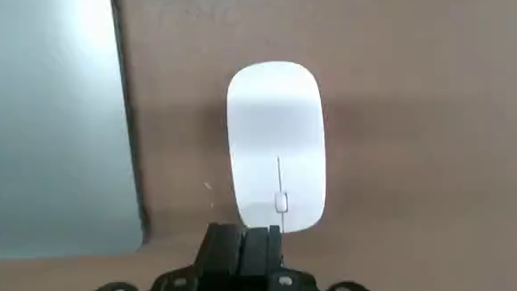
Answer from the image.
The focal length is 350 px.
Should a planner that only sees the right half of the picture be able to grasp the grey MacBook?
no
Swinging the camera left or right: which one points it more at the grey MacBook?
left
